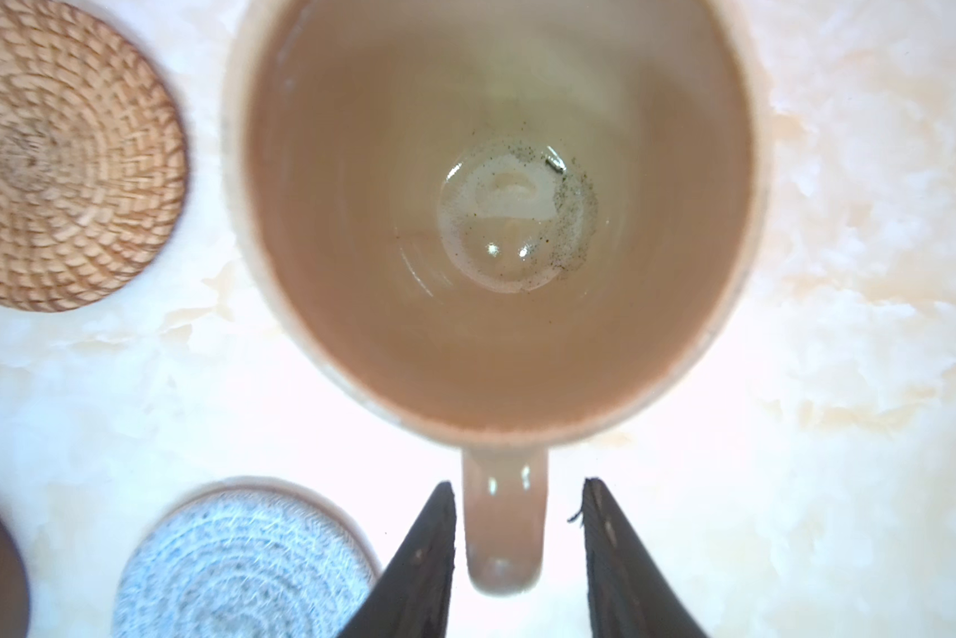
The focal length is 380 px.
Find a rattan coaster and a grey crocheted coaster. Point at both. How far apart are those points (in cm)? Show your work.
Rattan coaster: pixel (82, 173), depth ~ 14.1 cm
Grey crocheted coaster: pixel (250, 564), depth ~ 15.3 cm
Gap in the image plane ~ 15.5 cm
Depth gap = 15.3 - 14.1 = 1.2 cm
Straight-line distance = sqrt(gap in the image plane**2 + depth gap**2) = sqrt(15.5**2 + 1.2**2) = 15.5 cm
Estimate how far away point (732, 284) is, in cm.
6.1
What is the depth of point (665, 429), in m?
0.16
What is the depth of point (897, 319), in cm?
15.4
